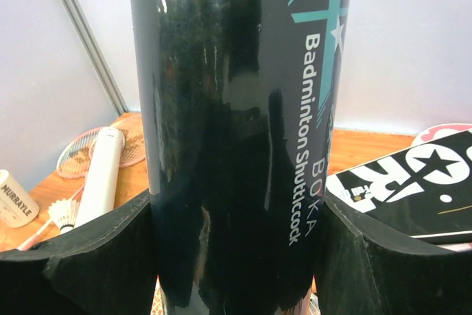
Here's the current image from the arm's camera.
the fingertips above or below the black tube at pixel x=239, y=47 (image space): Below.
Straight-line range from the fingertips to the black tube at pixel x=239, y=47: 8.9 centimetres.
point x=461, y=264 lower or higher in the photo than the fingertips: Lower.
